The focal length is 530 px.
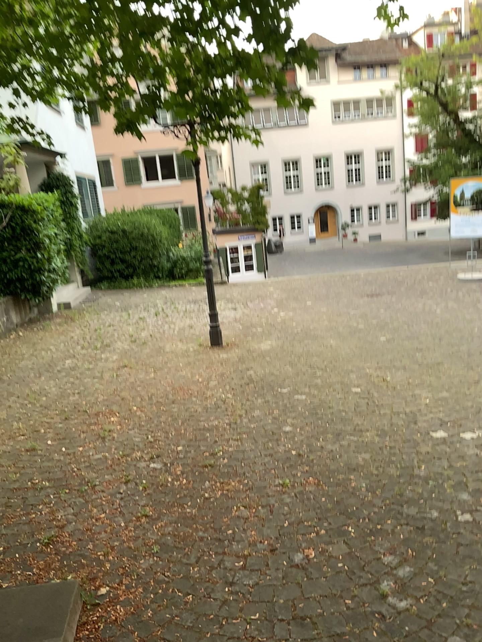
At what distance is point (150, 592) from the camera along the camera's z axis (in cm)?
234

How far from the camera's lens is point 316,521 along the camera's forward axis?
277cm

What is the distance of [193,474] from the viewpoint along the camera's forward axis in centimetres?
346

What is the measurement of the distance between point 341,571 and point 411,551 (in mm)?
355

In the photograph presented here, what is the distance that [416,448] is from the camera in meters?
3.52

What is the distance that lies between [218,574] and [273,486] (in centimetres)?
85

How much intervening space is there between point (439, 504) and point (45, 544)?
208 centimetres

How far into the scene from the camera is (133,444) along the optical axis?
160 inches

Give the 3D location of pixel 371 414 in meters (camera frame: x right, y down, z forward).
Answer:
(1.03, 0.76, 4.26)

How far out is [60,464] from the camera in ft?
12.5

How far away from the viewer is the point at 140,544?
2.71m

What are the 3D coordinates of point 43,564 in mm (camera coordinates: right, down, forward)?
(-983, 1211, 2639)

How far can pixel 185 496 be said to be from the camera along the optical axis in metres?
3.17

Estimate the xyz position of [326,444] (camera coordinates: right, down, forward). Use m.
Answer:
(0.59, 0.88, 3.75)

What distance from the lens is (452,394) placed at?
455 centimetres

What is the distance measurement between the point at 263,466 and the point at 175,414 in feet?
4.53
